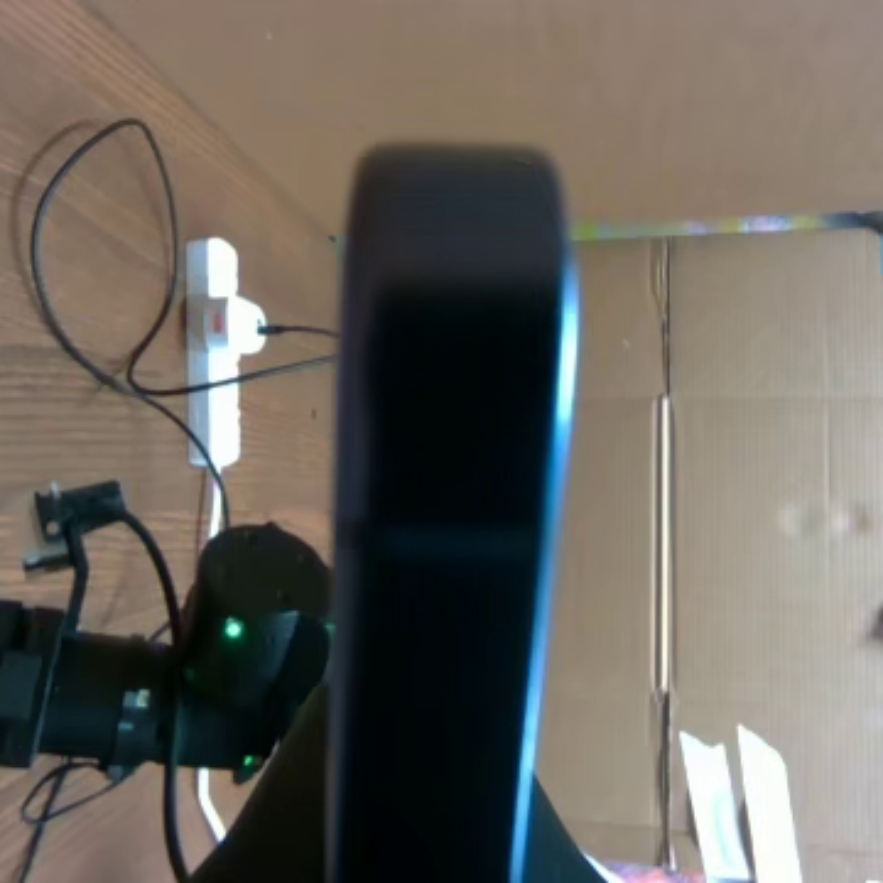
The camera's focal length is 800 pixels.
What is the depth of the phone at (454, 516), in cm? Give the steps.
True size ≈ 1.4 cm
Opposite edges: (336, 512), (557, 520)
Size in pixels = √((557 − 336)² + (520 − 512)²) = 221 px
Distance = focal length × true size / size in pixels = 800 × 1.4 / 221 = 5.1 cm
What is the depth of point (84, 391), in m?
0.574
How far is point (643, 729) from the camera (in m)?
1.042
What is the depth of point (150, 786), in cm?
65.6
